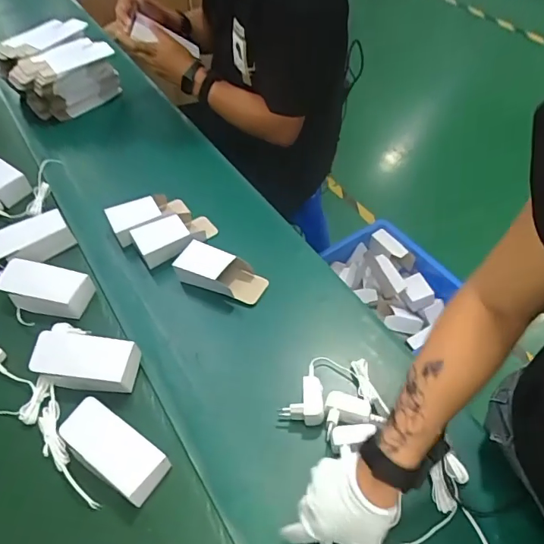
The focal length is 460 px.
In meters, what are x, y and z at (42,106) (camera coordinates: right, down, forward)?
(-0.548, -0.391, 1.168)

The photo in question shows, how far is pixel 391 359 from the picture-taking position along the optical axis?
0.673 meters

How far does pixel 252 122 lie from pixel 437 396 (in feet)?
2.706

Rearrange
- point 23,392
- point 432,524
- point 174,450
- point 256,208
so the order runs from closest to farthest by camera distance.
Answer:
1. point 432,524
2. point 174,450
3. point 23,392
4. point 256,208

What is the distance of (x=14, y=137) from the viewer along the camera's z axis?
1.207 meters

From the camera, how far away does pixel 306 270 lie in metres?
0.798

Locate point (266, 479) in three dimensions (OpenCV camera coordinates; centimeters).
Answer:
(-0.7, 26.6, 56.9)

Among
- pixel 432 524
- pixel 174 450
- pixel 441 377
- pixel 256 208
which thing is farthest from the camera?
pixel 256 208

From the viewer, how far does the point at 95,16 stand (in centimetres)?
160.8

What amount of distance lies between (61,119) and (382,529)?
1158 mm

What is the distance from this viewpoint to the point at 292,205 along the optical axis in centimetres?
138.8

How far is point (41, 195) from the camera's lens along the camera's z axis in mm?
955

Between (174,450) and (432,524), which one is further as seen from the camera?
(174,450)

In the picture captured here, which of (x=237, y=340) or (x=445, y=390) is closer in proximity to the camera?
(x=445, y=390)

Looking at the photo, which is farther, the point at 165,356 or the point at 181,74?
the point at 181,74

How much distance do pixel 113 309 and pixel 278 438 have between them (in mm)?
363

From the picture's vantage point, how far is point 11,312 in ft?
2.578

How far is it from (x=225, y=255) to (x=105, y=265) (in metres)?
0.230

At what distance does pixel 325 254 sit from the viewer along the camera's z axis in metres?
1.324

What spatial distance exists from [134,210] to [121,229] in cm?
5.3

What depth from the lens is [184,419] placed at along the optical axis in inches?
25.16

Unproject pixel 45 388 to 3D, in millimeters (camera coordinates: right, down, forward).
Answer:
(-332, 173, 673)

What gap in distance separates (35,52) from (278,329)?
93.1 cm
